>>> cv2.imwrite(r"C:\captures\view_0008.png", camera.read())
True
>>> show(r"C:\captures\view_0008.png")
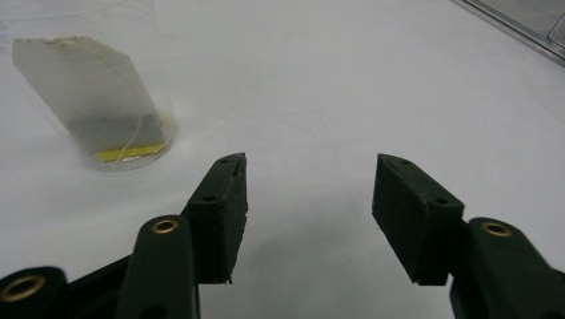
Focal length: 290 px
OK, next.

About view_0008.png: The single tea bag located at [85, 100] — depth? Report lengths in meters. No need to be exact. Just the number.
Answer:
0.11
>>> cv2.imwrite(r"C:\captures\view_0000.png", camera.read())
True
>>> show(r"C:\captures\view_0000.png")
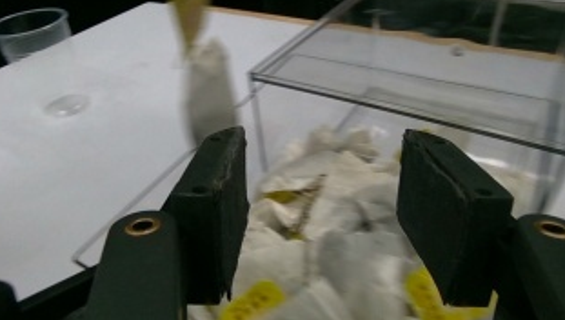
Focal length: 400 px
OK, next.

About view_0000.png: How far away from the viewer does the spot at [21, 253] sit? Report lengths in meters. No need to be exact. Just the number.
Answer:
0.28
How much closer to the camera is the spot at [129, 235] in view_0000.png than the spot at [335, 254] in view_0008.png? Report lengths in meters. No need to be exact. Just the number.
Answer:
0.05
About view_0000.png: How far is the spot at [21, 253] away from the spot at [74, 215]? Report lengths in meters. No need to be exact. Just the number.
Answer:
0.04
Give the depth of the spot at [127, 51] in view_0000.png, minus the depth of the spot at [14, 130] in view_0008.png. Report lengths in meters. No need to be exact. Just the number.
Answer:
0.37
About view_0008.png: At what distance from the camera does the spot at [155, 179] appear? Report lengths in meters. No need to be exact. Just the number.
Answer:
0.14
